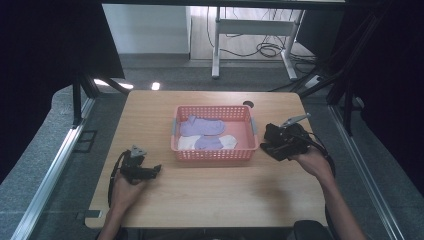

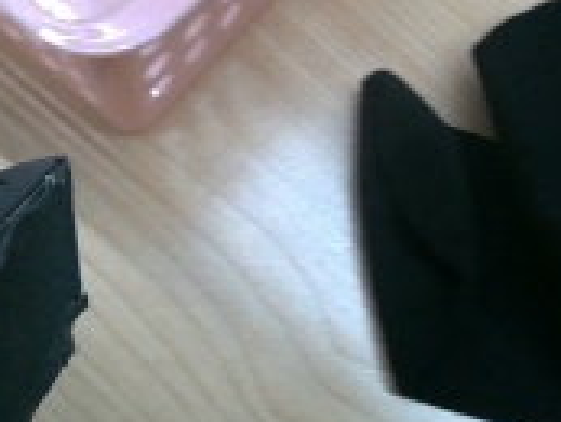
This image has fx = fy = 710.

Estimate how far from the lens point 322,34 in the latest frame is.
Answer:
230 millimeters.
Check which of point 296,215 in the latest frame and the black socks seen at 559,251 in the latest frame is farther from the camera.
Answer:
Point 296,215 in the latest frame.
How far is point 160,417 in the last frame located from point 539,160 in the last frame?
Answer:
127 millimeters.
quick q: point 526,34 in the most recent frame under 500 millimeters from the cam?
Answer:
Yes.
